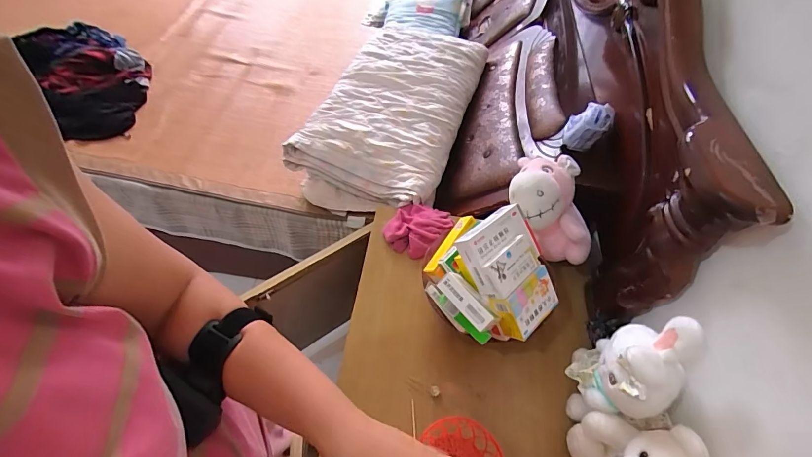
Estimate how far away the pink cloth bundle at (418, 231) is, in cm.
88.1
